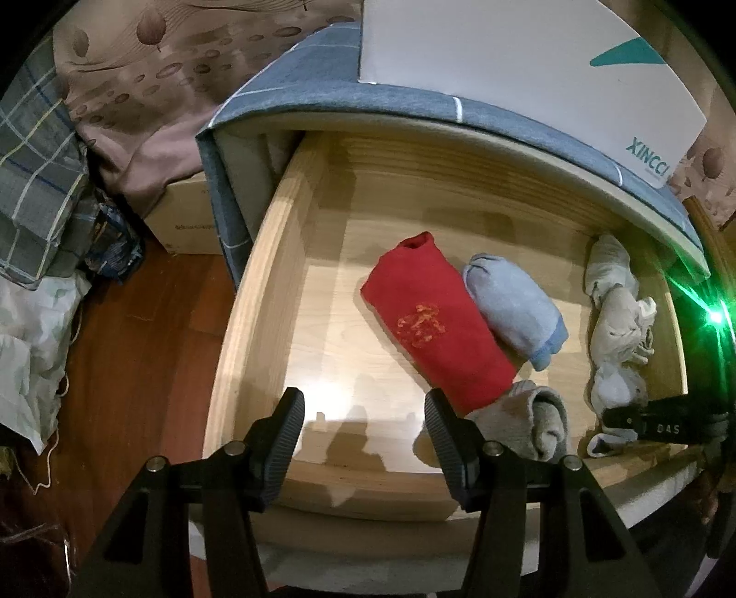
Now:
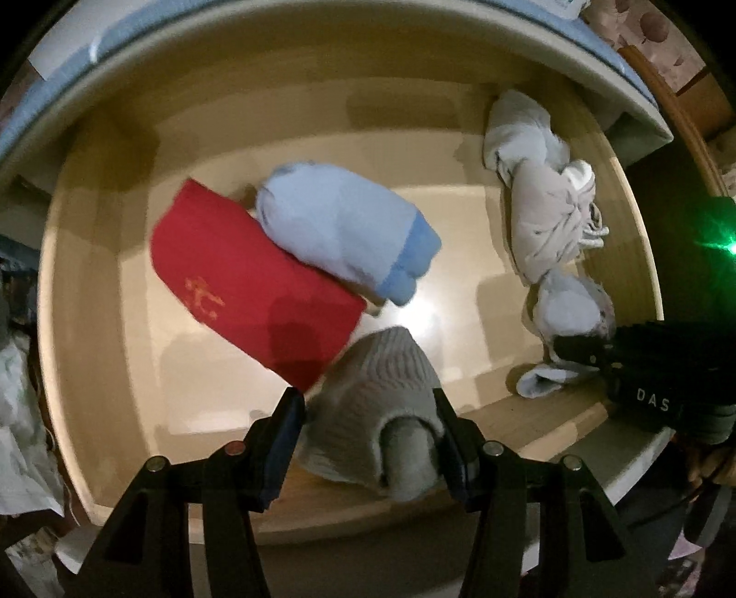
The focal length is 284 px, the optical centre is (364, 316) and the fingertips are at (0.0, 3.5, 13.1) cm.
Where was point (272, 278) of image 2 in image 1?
[477, 327]
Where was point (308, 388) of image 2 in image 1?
[475, 408]
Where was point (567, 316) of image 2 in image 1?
[613, 391]
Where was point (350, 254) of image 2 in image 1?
[526, 328]
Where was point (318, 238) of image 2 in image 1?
[511, 311]
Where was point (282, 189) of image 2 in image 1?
[494, 270]
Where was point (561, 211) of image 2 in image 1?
[630, 325]
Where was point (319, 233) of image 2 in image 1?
[512, 308]
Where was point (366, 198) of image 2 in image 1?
[539, 295]
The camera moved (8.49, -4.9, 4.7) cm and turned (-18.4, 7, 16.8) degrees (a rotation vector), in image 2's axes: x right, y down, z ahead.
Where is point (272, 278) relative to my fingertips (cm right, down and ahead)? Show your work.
In image 1: (477, 327)
Lens distortion: too large to triangulate
Depth by eye ≈ 12.2 cm
Right of the camera ≈ -4.1 cm
Down from the camera ≈ -1.7 cm
Offset = (right, down, depth) - fingertips = (-4.1, -1.7, 12.2) - (0.0, 3.5, 13.1) = (-4.1, -5.2, -0.9) cm
Between the fingers? no
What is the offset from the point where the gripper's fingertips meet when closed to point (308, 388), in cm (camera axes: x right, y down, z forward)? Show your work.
In image 1: (475, 408)
Lens distortion: too large to triangulate
Depth by eye ≈ 13.1 cm
Right of the camera = (x - centre x) × depth / focal length = (308 - 364) × 13.1 / 284 = -2.6 cm
Down from the camera = (y - centre y) × depth / focal length = (388 - 316) × 13.1 / 284 = 3.3 cm
Offset = (right, down, depth) - fingertips = (-2.6, 3.3, 13.1) - (0.0, 3.5, 13.1) = (-2.6, -0.2, 0.0) cm
Between the fingers? maybe
